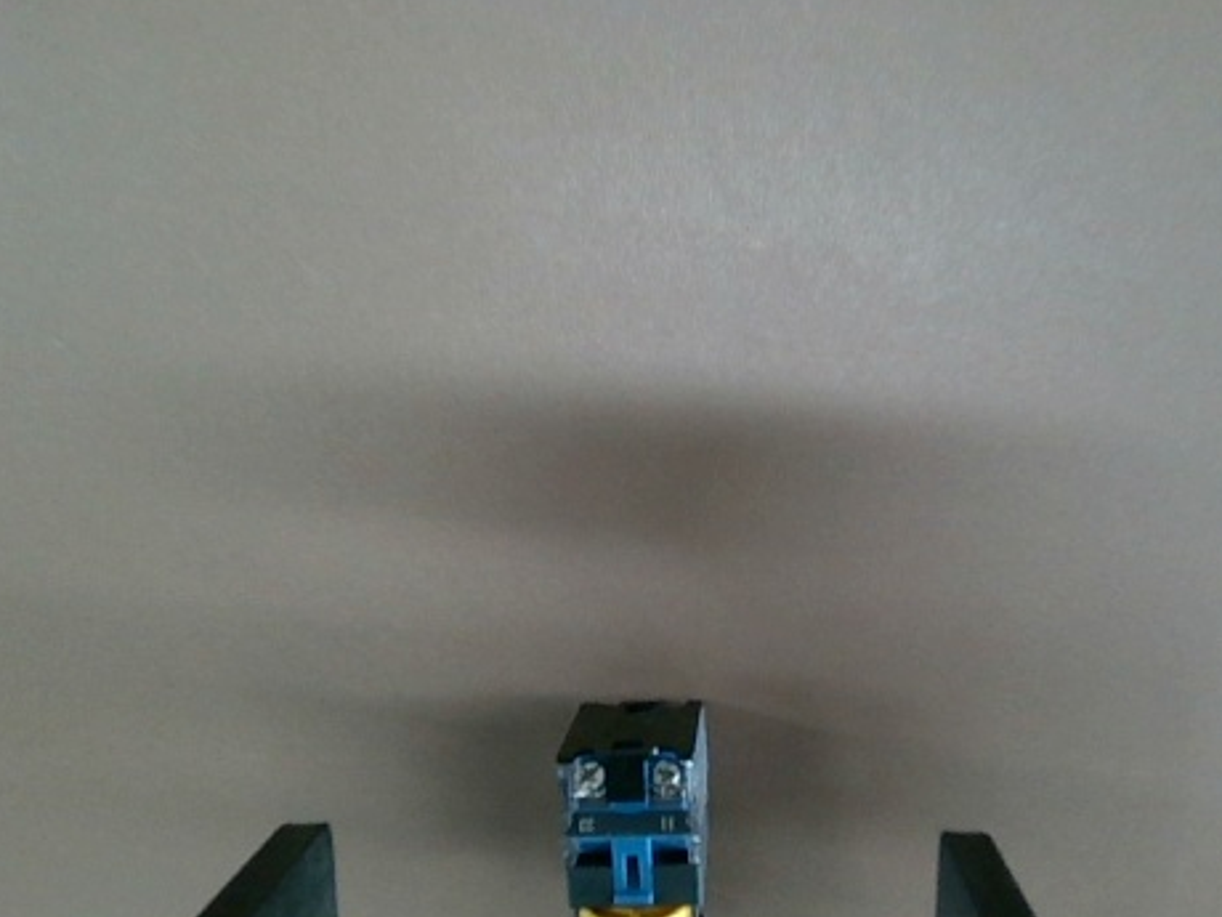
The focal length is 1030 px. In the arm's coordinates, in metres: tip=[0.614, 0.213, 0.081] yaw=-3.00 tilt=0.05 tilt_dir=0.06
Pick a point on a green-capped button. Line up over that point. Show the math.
Green-capped button: pixel (636, 907)
Where the gripper would land: (672, 735)
Gap right in the image ≈ -0.008 m
Gap up in the image ≈ -0.034 m
Image right, in the arm's axes = (cos(yaw), sin(yaw)) = (cos(-3.00), sin(-3.00)) = (-0.990, -0.141)
Image up, in the arm's axes = (-sin(yaw), cos(yaw)) = (0.141, -0.990)
Move = gap right * image right + gap up * image up = -0.008 * (-0.990, -0.141) + (-0.034) * (0.141, -0.990) = (0.003, 0.035) m
Goal = tip + move = (0.614, 0.213) + (0.003, 0.035) = (0.617, 0.248) m
Distance to move = sqrt(0.003^2 + 0.035^2) = 0.035 m
Lined up already (within 0.02 m)? 0.035 >= 0.02, so no
